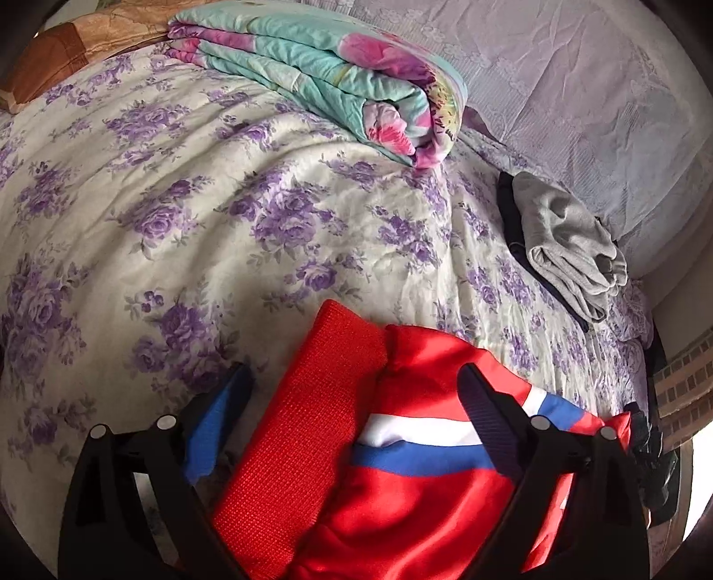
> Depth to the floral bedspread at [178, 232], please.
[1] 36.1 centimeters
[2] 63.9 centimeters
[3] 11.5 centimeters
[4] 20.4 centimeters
[3]
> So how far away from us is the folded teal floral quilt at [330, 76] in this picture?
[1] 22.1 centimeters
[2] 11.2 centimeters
[1]
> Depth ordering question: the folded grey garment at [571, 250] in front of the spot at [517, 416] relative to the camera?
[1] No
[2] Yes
[1]
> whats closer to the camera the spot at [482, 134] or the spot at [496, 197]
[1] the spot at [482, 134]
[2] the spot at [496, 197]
[2]
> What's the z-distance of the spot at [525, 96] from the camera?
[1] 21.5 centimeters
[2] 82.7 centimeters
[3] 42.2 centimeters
[3]
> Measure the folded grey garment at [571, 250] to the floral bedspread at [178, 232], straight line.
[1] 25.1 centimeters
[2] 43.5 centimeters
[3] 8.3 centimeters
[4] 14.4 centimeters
[2]
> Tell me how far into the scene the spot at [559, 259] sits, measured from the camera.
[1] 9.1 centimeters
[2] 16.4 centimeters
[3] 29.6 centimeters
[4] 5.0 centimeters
[3]
